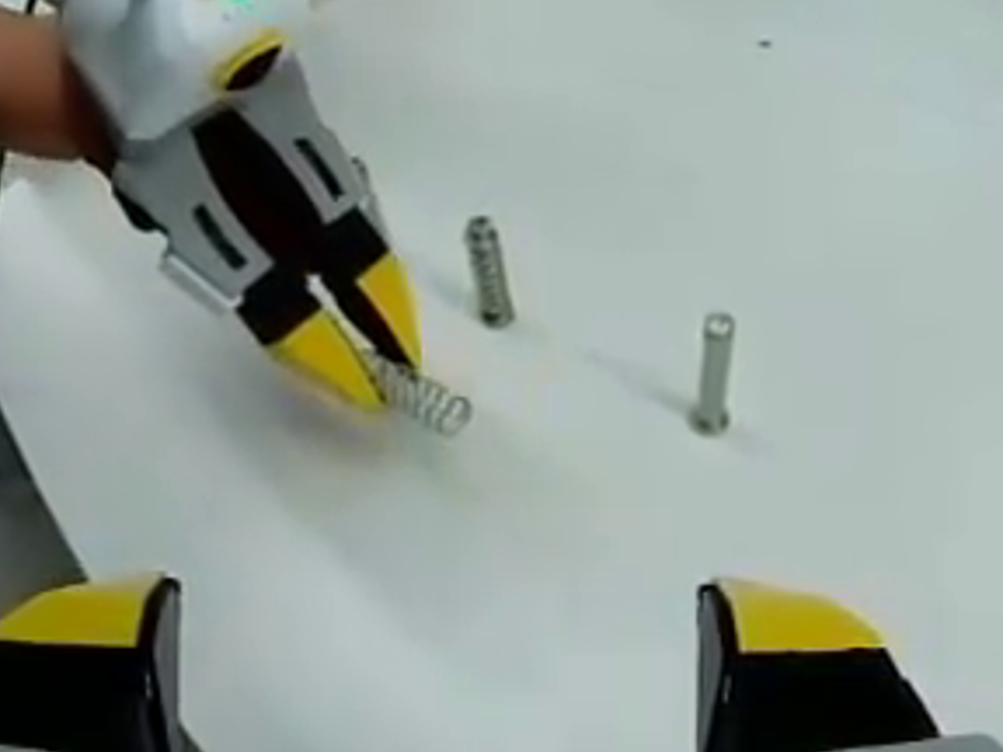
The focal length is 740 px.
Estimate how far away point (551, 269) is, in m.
0.379
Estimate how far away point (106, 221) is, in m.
0.522
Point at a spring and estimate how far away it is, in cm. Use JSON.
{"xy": [412, 395], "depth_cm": 27.4}
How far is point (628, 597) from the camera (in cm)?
23.6
